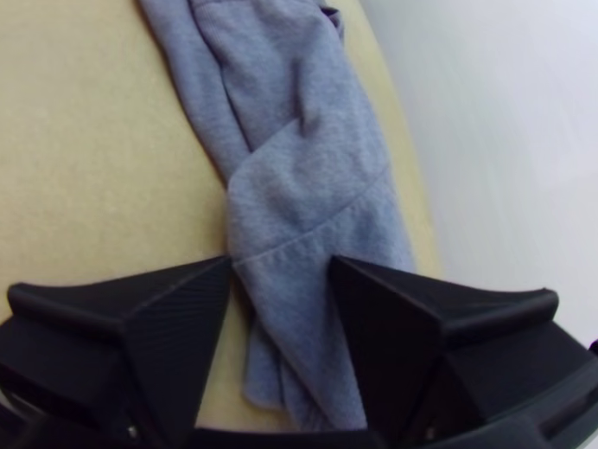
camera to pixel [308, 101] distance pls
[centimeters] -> Roughly 11.8 centimeters.
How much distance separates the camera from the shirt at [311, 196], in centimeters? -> It's about 10.7 centimeters away.
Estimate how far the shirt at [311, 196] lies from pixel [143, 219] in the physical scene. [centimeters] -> I get 6.7 centimeters.
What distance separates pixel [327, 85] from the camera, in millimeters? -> Approximately 122 millimeters.
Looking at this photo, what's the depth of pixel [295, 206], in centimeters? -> I'd say 10.6 centimeters.
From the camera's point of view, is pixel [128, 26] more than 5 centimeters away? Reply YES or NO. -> YES
